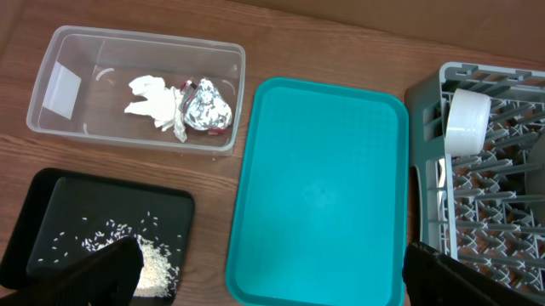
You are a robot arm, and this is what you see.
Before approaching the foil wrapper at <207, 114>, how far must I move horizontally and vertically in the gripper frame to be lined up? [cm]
Left by 12 cm, then down by 8 cm.
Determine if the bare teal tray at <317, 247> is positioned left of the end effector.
No.
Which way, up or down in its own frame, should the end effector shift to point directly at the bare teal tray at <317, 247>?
Down.
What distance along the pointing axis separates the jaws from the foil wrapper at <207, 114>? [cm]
~40 cm.
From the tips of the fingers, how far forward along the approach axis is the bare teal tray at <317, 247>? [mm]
~294 mm.
